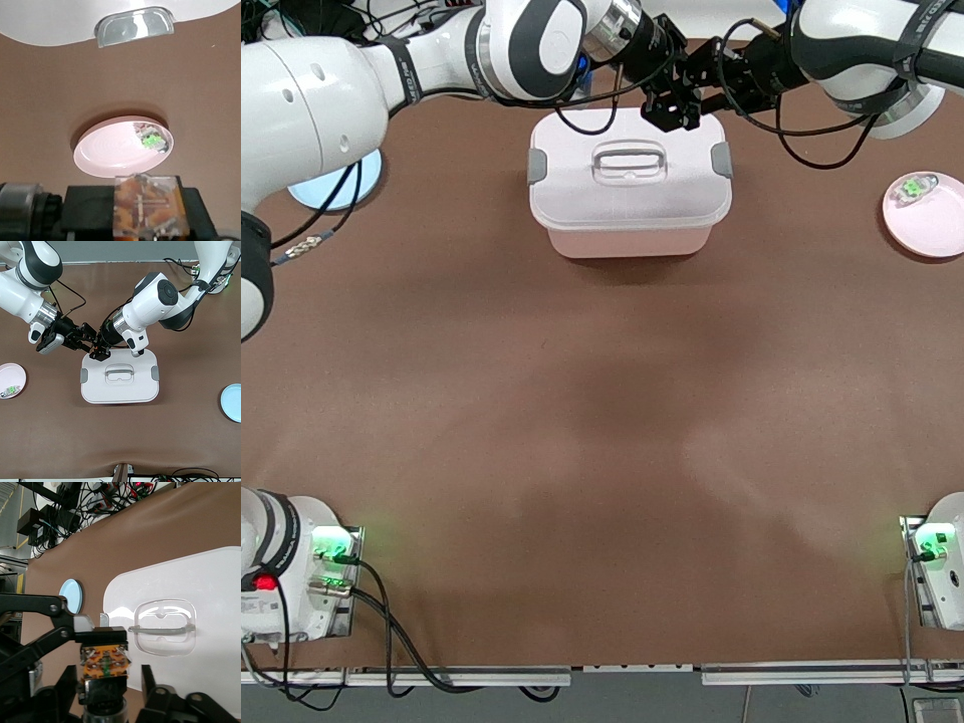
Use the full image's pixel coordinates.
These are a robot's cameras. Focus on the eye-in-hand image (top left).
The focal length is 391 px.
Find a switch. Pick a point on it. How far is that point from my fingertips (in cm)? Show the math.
Where the fingertips would meet: pixel (93, 215), depth ≈ 16.4 cm
Switch: pixel (135, 27), depth ≈ 31.6 cm
Forward = object depth − fingertip depth = 31.6 − 16.4 = 15.2 cm
Right of the fingertips ≈ 2.5 cm
Down from the fingertips ≈ -9.5 cm
Distance = √(forward² + right² + down²) = √(15.2² + 2.5² + (-9.5)²) = 18.1 cm
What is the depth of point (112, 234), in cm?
11.1
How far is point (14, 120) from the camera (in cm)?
62.9
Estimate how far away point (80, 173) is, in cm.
78.5
